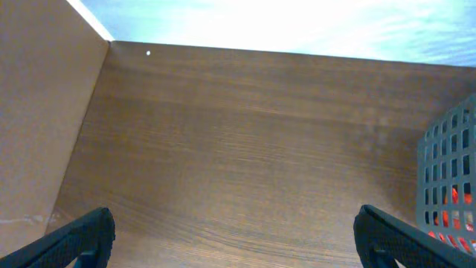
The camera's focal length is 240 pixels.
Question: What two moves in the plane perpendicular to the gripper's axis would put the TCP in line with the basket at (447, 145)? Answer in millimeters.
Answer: 317 to the right / 102 down

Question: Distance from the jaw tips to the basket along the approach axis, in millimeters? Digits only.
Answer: 248

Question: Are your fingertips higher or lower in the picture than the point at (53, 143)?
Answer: lower

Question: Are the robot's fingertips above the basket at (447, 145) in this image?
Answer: no

